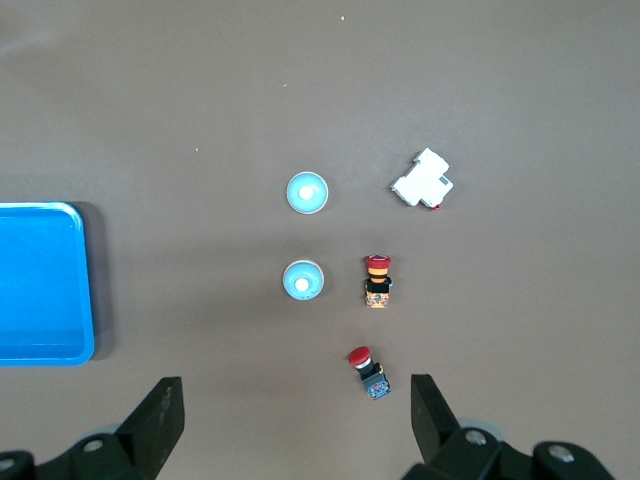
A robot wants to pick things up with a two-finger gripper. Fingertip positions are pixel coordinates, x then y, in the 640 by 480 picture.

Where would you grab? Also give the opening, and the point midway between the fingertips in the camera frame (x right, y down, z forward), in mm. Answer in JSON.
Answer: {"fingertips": [[402, 165], [444, 202]], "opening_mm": 84, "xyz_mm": [153, -87, 583]}

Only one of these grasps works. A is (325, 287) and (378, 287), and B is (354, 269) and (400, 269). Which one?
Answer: B

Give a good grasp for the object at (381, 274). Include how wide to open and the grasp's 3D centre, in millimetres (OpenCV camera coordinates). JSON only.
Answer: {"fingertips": [[359, 279], [396, 280]], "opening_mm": 57, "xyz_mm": [87, 60, 606]}

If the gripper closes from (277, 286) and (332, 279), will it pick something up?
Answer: Yes

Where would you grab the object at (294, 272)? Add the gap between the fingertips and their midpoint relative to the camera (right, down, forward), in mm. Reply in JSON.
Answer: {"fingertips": [[279, 269], [328, 287]], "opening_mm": 81, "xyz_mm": [-29, 58, 608]}

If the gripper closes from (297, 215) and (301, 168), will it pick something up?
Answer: Yes

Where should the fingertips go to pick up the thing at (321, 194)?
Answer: [[306, 167], [310, 217]]

